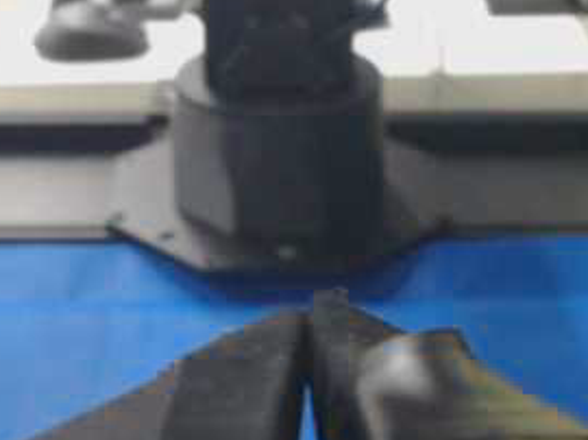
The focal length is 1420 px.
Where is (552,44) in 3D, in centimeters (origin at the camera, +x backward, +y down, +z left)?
(-137.8, -16.8, -24.8)

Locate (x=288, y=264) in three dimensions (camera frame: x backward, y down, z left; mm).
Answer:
(-777, 25, 3)

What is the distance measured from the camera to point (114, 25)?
1.361 m

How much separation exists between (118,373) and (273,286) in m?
0.115

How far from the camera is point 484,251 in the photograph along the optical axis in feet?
2.663

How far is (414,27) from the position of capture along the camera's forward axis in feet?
4.610

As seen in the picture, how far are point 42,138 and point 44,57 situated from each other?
0.390 meters

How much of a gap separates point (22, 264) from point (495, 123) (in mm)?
334

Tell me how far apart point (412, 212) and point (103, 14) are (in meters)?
0.641

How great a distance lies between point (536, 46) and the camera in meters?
1.371

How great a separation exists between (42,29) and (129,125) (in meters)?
0.436

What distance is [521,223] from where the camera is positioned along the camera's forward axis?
84.5 centimetres

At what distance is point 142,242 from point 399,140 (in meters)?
0.219

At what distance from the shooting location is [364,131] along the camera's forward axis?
0.785 meters

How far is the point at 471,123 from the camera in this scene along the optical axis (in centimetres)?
94.5

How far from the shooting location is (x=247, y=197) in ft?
2.588

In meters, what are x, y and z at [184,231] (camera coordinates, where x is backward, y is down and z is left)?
(-0.808, 0.007, 0.063)

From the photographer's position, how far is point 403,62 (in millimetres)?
1328
